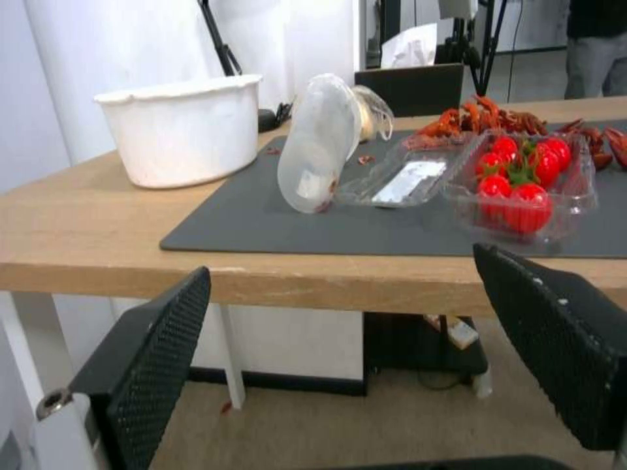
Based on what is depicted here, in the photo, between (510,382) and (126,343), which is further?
(510,382)

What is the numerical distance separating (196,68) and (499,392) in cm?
128.3

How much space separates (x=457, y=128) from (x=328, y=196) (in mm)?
244

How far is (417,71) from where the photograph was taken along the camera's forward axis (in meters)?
0.677

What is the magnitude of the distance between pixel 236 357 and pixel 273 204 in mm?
916

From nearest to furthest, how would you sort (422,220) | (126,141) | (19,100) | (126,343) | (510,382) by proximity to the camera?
(126,343), (422,220), (126,141), (19,100), (510,382)

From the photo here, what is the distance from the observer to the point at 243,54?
32.76 inches

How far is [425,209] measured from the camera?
299 mm

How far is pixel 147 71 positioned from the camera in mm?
883

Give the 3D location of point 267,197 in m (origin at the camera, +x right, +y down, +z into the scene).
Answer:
(-0.053, -0.037, 0.365)

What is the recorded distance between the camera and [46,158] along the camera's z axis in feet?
2.858

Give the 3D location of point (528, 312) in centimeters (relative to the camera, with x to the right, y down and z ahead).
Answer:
(6.1, 1.5, 9.1)

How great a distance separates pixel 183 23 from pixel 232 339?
764mm

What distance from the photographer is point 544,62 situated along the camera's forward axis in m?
2.345

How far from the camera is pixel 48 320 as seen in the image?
474 millimetres

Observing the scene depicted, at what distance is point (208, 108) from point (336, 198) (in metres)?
0.187

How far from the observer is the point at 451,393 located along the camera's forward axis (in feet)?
3.801

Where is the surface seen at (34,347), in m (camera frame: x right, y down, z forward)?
(-0.412, 0.118, 0.467)

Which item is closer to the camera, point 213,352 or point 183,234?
point 183,234

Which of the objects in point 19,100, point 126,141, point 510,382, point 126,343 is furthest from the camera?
point 510,382

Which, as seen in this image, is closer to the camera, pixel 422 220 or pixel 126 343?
pixel 126 343

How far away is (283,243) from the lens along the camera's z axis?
271mm

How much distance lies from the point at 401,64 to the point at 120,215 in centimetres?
61.9
